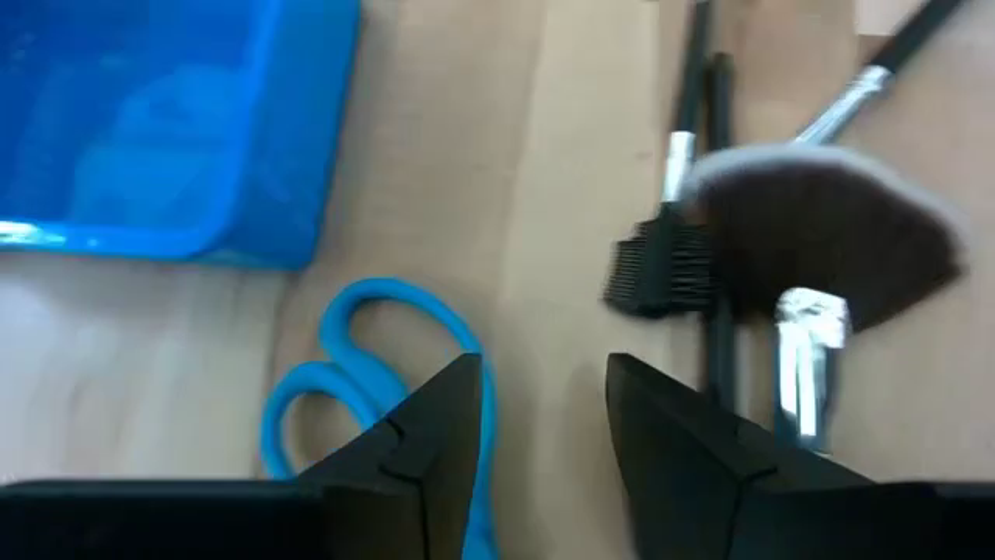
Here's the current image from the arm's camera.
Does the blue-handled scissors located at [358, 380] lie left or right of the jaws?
left
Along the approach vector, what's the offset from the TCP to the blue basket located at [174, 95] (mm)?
61mm
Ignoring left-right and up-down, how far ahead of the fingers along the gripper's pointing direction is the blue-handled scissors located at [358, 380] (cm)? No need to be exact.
1cm
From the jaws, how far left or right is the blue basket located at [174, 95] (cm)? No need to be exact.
left 11cm
